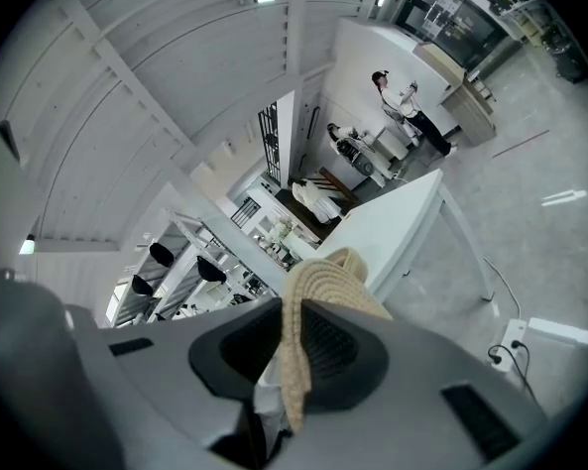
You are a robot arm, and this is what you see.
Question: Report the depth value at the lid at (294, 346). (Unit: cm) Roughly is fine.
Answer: It's 10 centimetres away.

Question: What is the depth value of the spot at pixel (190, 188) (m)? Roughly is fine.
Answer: Close to 1.54 metres.

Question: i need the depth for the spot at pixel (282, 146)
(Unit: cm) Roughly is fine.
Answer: Looks like 397 centimetres.

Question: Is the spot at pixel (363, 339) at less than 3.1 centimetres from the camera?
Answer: no

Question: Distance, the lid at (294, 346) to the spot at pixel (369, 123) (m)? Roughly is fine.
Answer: I get 4.01 metres.

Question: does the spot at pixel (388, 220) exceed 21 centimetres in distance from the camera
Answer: yes

